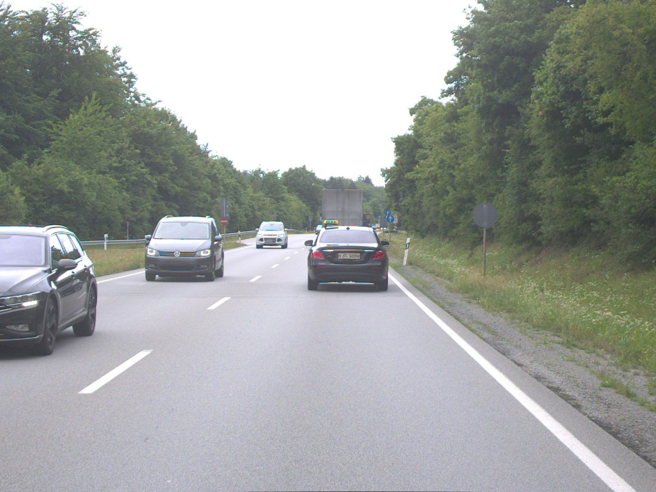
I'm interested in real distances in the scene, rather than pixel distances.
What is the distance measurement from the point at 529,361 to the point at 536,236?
34.3 metres

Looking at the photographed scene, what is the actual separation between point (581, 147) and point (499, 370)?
23296 millimetres

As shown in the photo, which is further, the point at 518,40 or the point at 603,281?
the point at 518,40

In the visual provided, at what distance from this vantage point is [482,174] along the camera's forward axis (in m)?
66.4

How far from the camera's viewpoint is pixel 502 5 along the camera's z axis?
49473 mm

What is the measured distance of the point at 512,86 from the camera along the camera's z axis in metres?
46.6

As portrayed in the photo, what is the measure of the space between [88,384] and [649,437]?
17.8 ft

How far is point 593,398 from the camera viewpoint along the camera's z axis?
1251 cm

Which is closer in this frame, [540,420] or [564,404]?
[540,420]

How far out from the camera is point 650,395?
42.6ft

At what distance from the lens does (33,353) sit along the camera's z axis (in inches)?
637

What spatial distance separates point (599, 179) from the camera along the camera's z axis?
36312 mm

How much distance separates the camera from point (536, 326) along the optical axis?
70.6 feet

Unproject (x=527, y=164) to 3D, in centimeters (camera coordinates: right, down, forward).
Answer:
(741, -302, 5209)

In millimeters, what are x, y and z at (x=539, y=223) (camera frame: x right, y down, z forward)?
(7222, -772, 47926)

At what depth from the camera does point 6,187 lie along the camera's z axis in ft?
247

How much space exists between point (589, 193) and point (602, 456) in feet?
95.4

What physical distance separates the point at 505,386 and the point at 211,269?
24994 mm

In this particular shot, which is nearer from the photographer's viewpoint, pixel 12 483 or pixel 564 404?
pixel 12 483

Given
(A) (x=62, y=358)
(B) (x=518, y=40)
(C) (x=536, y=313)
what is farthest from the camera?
(B) (x=518, y=40)

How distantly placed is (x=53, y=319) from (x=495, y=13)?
32.2 meters

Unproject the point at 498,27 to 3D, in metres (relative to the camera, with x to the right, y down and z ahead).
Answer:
(5.82, -7.39, 47.74)

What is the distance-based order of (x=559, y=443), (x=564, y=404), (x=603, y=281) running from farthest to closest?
1. (x=603, y=281)
2. (x=564, y=404)
3. (x=559, y=443)
